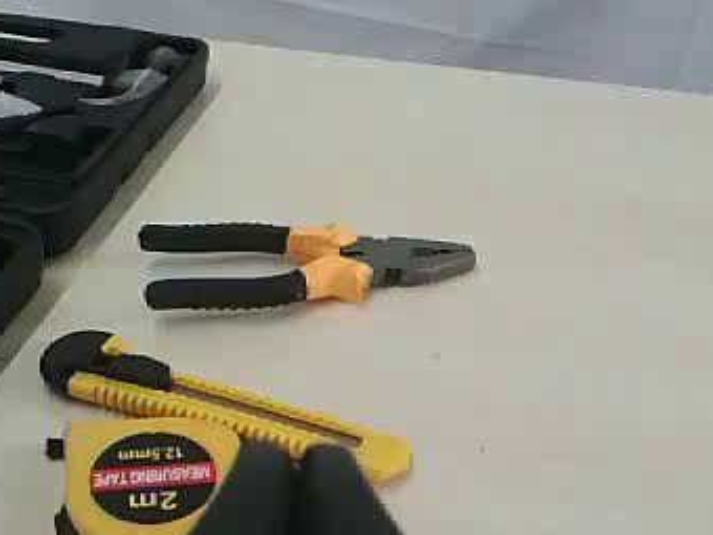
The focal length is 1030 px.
Could you tell me how far apart the tape measure @ column 137, row 502 and the point at column 269, row 286 really are (centimeters)?

It comes to 13.6cm.

Does the camera see the point at column 439, row 473 from a shorter distance than the tape measure @ column 137, row 502?

no

Find the real distance, not the image one, between the point at column 179, row 267 and the point at column 145, row 517. Report lengths in centimeters.

Looks like 16.6cm.

